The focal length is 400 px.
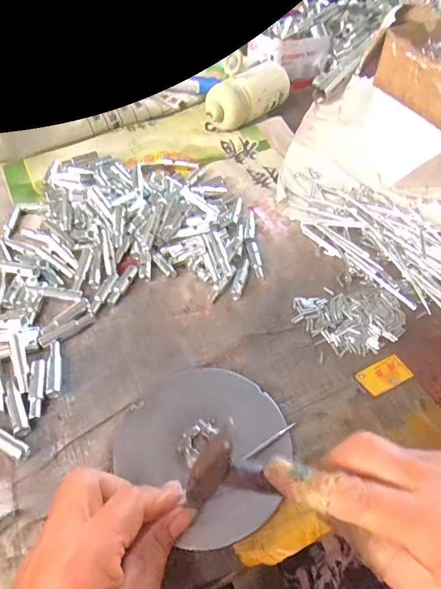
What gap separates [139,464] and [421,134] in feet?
1.590

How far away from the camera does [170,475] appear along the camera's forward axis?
0.278 metres

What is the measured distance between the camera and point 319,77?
2.324ft

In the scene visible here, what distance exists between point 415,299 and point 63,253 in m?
0.366

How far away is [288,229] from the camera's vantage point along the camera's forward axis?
473mm

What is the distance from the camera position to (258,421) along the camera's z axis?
30.2cm

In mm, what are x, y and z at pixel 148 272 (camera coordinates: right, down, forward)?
(-76, -22, 417)

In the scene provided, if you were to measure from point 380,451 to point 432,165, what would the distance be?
1.370 feet

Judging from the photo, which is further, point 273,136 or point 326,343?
point 273,136

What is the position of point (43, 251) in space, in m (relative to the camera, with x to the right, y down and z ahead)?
(-0.189, -0.046, 0.427)

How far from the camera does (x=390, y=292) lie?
0.401m

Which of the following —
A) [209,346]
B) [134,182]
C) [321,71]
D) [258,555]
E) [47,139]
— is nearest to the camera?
[258,555]

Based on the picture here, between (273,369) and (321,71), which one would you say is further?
(321,71)

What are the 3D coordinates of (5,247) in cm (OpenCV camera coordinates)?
(-23.8, -5.2, 44.3)

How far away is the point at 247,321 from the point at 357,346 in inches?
4.03

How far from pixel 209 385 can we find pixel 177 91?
0.540 metres

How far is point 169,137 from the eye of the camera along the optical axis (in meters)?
0.605

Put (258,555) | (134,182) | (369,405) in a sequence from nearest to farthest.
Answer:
(258,555) < (369,405) < (134,182)

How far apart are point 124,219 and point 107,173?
0.096 metres

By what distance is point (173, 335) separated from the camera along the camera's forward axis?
1.205ft

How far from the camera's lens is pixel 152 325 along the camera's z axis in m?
0.377

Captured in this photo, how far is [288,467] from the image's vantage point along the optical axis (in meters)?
0.223
